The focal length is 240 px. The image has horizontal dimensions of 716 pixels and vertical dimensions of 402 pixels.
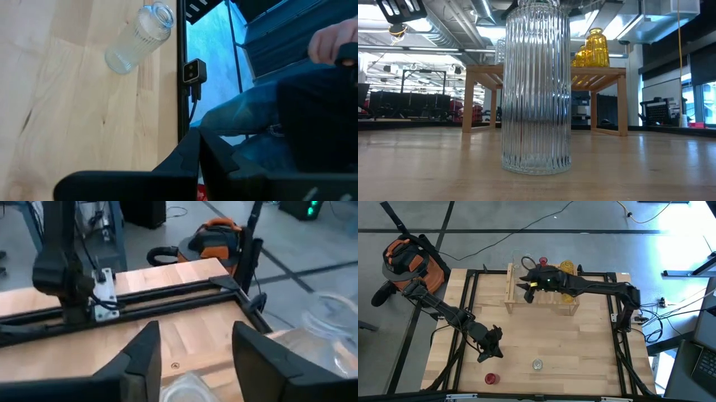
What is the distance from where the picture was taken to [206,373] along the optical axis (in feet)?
0.81

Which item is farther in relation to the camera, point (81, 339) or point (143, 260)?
point (143, 260)

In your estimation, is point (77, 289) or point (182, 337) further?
point (182, 337)

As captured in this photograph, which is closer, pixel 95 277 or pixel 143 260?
pixel 95 277

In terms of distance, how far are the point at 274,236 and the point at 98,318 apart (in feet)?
8.54

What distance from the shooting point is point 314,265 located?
221.8 centimetres

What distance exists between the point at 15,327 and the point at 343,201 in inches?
150.68

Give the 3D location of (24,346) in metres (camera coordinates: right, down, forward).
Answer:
(-0.313, 0.092, 0.468)

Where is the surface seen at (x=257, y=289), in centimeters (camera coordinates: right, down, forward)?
(64.1, -9.8, 194.0)

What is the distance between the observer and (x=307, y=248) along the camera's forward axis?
8.035 ft

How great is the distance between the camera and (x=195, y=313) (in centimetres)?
54.7

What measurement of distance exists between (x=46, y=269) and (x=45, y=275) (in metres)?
0.01

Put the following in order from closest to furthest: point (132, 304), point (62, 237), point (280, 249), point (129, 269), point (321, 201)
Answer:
point (62, 237)
point (132, 304)
point (129, 269)
point (280, 249)
point (321, 201)

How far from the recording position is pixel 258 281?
2.02m

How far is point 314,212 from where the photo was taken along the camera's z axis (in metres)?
2.89

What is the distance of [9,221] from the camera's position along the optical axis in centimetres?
279.2

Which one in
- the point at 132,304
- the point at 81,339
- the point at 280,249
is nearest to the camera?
the point at 81,339

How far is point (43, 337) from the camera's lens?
0.48 meters

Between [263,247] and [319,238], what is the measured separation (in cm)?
72.6

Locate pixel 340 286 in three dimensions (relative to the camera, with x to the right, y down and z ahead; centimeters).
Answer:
(135.9, -13.2, 200.4)

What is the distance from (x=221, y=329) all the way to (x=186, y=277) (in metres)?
0.20

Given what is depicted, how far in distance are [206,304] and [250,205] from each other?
3.10m

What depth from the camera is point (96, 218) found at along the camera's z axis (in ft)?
6.99
